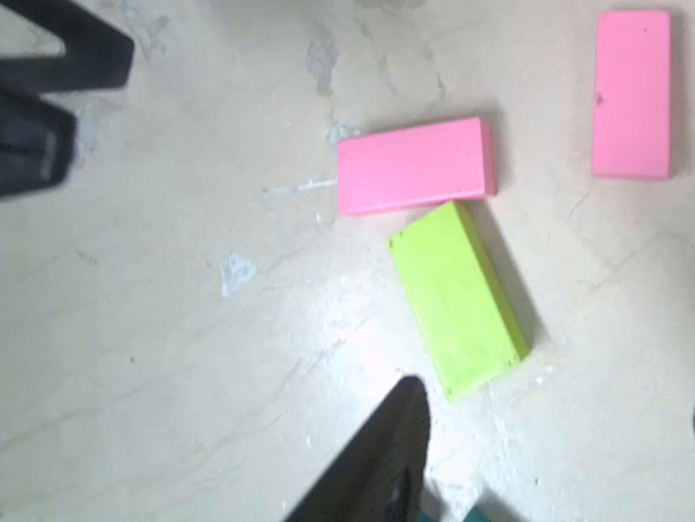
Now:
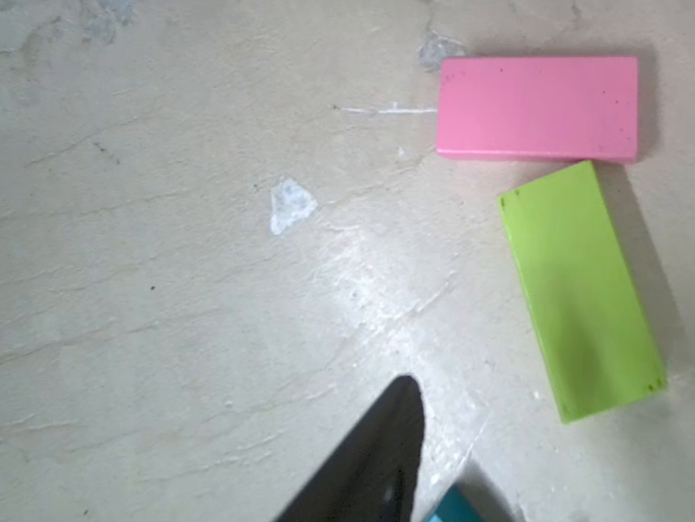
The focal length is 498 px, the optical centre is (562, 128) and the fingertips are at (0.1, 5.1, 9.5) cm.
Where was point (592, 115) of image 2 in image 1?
[451, 165]
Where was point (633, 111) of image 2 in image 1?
[480, 158]
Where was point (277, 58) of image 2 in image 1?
[215, 159]
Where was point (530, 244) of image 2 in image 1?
[416, 272]
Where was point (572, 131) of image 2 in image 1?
[439, 180]
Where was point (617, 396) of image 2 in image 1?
[485, 374]
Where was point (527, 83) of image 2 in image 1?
[403, 149]
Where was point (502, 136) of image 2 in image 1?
[389, 193]
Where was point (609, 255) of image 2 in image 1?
[473, 270]
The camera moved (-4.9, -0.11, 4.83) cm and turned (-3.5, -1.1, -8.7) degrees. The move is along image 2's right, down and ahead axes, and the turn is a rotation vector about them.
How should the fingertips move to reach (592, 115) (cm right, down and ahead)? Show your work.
Match in image 1: (451, 165)
Lens distortion: small
Corrected for the turn = (451, 165) rotated by (3.5, 1.1, 8.7) degrees = (459, 118)
Parallax in x = 459 − 592 = -133 px
Pixels from centre = 459 − 562 = -103 px
Depth = (focal length × move right − pixels from centre × move ahead) / parallax = (498 × (-4.9) − (-103) × 4.83) / (-133) = (-2440.2 − (-497.49)) / (-133) = -1942.71 / (-133) = 14.6 cm
Right of the camera = (x − centre x) × depth / focal length = (592 − 562) × 14.6 / 498 = 0.9 cm
Down from the camera = (y − centre y) × depth / focal length = (115 − 128) × 14.6 / 498 = -0.4 cm
From the fingertips = (right, down, depth) − fingertips = (0.9, -0.4, 14.6) − (0.1, 5.1, 9.5) = (0.8, -5.5, 5.1) cm
Between the fingers? no
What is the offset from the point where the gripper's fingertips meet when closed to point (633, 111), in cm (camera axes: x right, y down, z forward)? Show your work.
Match in image 1: (480, 158)
Lens distortion: small
Corrected for the turn = (480, 158) rotated by (3.5, 1.1, 8.7) degrees = (489, 116)
Parallax in x = 489 − 633 = -144 px
Pixels from centre = 489 − 562 = -73 px
Depth = (focal length × move right − pixels from centre × move ahead) / parallax = (498 × (-4.9) − (-73) × 4.83) / (-144) = (-2440.2 − (-352.59)) / (-144) = -2087.61 / (-144) = 14.5 cm
Right of the camera = (x − centre x) × depth / focal length = (633 − 562) × 14.5 / 498 = 2.1 cm
Down from the camera = (y − centre y) × depth / focal length = (111 − 128) × 14.5 / 498 = -0.5 cm
From the fingertips = (right, down, depth) − fingertips = (2.1, -0.5, 14.5) − (0.1, 5.1, 9.5) = (2.0, -5.6, 5.0) cm
Between the fingers? no
